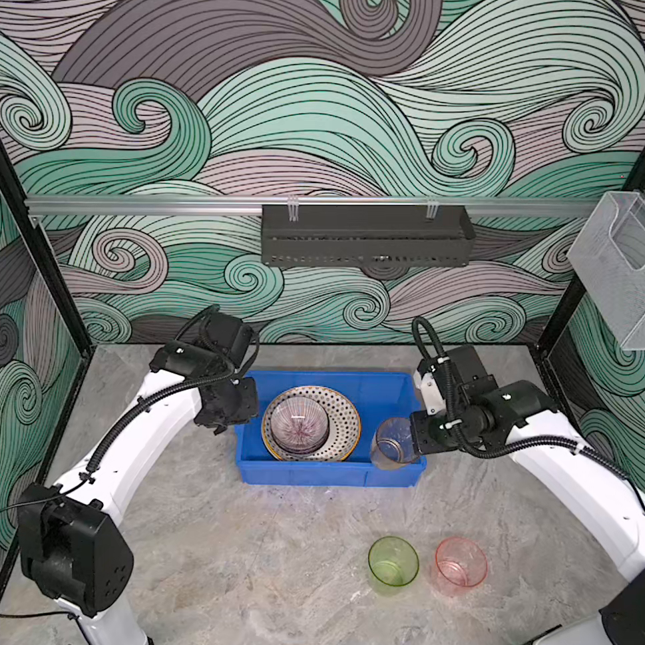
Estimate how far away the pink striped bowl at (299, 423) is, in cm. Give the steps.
Physical span ≈ 11.3 cm
Opposite edges: (279, 403), (319, 443)
Span in the image = sqrt((319 - 279)^2 + (443 - 403)^2) = 57 px
Focal length ≈ 480 px
Depth = focal length * physical span / span in the image = 480 * 11.3 / 57 = 95.2 cm
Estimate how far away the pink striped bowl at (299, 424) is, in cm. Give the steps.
Physical span ≈ 11.3 cm
Opposite edges: (279, 444), (319, 404)
Span in the image = sqrt((319 - 279)^2 + (444 - 404)^2) = 57 px
Depth = focal length * physical span / span in the image = 480 * 11.3 / 57 = 95.2 cm
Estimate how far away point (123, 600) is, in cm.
57.1
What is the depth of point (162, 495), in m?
0.97
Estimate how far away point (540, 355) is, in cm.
125.9
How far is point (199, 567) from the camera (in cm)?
87.8
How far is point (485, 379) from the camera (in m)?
0.63
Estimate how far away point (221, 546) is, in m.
0.91
